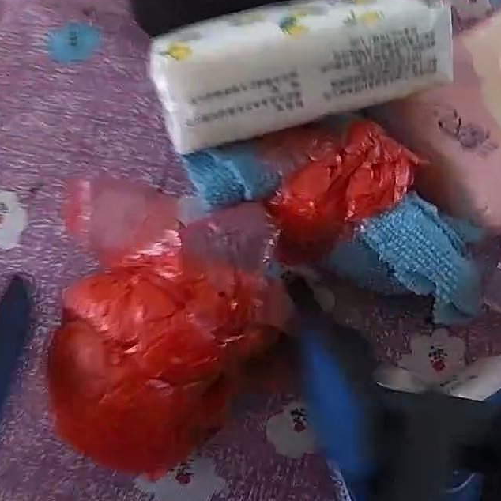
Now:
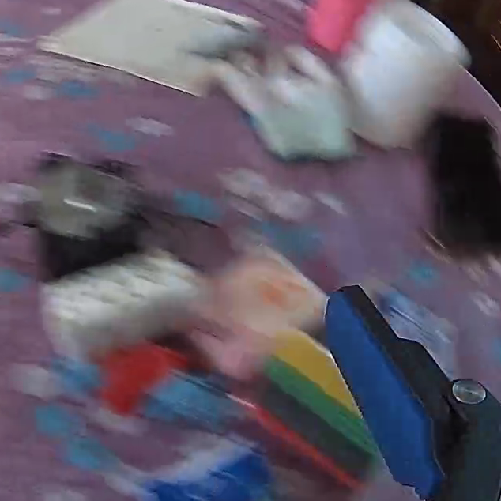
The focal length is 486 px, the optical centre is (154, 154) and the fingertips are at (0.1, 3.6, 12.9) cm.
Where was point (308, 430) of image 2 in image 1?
out of view
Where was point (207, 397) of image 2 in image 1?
[449, 257]
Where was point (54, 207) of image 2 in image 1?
out of view
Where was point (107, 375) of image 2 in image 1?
[267, 189]
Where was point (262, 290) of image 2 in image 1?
out of view
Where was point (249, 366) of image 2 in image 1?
out of view
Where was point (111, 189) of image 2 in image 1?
out of view
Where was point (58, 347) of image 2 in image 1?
[165, 150]
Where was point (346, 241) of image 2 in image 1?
out of view
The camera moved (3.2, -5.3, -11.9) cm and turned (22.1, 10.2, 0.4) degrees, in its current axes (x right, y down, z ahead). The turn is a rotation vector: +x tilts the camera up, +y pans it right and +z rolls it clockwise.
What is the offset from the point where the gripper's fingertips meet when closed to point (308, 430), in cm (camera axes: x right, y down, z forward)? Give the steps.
In image 1: out of view, so can't triangulate
Depth ≈ 19.3 cm
Right of the camera ≈ 7.2 cm
Down from the camera ≈ 12.9 cm
From the fingertips = (right, down, depth) − fingertips = (7.2, 12.9, 19.3) − (0.1, 3.6, 12.9) = (7.1, 9.3, 6.4) cm
Between the fingers? no
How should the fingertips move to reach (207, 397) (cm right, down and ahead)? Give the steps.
In image 1: (449, 257)
Lens distortion: too large to triangulate
Depth ≈ 21.0 cm
Right of the camera ≈ 2.5 cm
Down from the camera ≈ 11.6 cm
From the fingertips = (right, down, depth) − fingertips = (2.5, 11.6, 21.0) − (0.1, 3.6, 12.9) = (2.4, 8.0, 8.1) cm
Between the fingers? no
